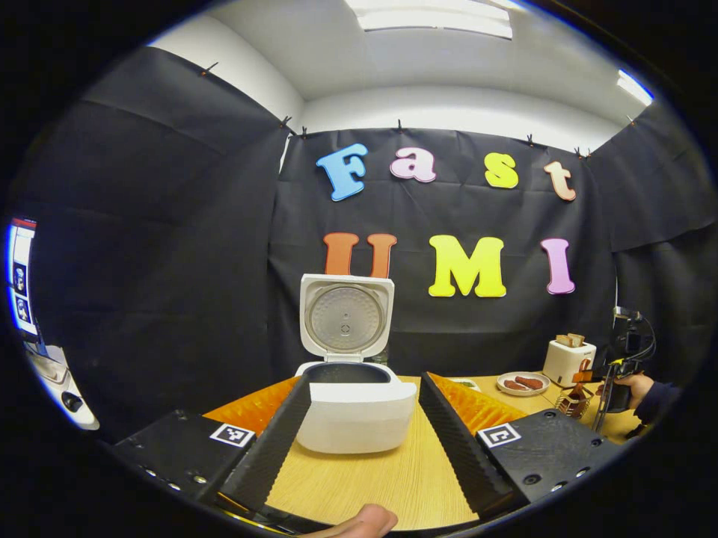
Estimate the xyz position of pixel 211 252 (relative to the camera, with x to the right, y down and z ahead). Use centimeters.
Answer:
(-54.9, -7.0, 76.2)

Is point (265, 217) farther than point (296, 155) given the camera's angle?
No

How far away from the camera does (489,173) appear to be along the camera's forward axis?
92.9cm

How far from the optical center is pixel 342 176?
1074 millimetres

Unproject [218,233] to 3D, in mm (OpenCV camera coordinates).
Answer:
(-538, -154, 787)

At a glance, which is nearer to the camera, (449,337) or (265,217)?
(449,337)

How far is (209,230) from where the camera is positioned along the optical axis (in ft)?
2.459

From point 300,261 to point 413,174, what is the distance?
687 mm

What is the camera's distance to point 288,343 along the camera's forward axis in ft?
3.278

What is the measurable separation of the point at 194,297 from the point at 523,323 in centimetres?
129.2

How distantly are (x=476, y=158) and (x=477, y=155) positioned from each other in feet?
0.082

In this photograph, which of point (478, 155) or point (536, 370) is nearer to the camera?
point (536, 370)

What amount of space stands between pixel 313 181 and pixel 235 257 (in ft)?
1.847

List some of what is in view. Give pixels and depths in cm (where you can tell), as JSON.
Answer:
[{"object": "white rice cooker", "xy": [354, 415], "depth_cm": 30.6}, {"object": "pale wood worktop", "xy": [384, 479]}]

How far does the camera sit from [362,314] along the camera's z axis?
0.582 metres

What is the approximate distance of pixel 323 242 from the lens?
1052mm

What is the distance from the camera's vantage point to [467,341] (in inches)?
33.99

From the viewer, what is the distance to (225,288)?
0.816 meters
